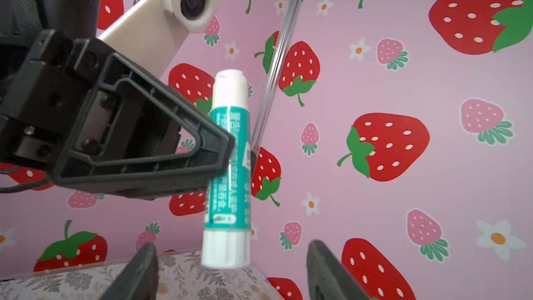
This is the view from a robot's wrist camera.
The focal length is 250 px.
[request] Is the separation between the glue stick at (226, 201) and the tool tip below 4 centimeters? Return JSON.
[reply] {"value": true}
